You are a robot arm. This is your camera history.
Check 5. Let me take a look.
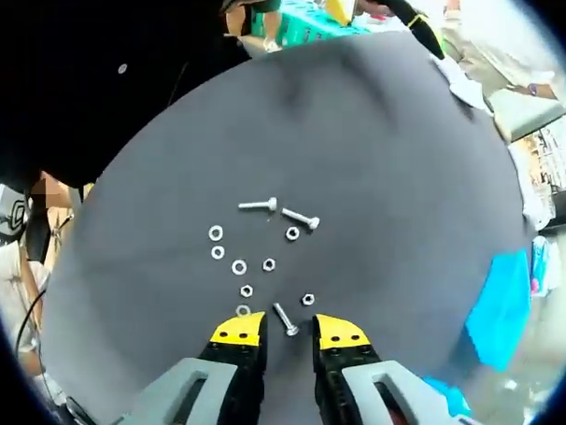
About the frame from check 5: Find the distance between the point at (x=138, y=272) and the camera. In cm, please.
11.5 cm
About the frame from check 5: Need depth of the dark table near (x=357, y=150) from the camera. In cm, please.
14.5 cm
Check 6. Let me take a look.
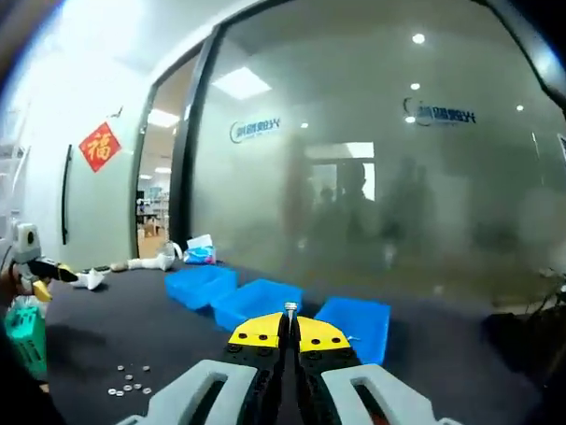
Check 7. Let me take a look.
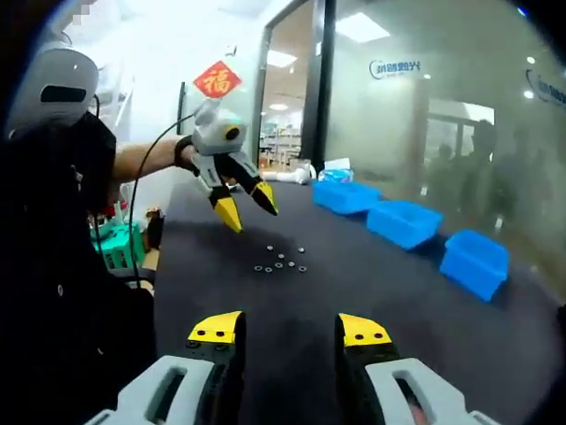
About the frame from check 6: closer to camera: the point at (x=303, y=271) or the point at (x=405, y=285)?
the point at (x=405, y=285)
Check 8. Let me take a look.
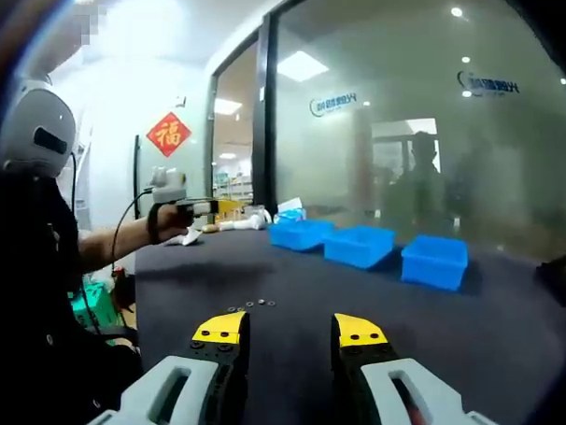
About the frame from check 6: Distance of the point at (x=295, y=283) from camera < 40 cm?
no
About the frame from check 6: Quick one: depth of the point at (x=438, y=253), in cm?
39.5 cm
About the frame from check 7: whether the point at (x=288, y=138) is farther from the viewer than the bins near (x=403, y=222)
yes
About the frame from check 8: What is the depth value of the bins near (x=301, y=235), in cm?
47.2 cm
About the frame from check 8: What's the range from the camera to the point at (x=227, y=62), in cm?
149.1 cm
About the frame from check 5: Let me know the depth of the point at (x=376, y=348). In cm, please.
11.8 cm
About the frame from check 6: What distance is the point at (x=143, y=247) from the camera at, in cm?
146.6 cm
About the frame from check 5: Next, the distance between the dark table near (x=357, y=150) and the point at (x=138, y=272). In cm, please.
19.5 cm
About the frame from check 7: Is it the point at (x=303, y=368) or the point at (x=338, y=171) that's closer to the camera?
the point at (x=303, y=368)
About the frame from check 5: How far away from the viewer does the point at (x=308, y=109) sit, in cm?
14.9 cm
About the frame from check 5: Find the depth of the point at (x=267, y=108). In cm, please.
14.6 cm
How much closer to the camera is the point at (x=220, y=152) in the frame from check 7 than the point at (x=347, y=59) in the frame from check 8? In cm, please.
33.5 cm
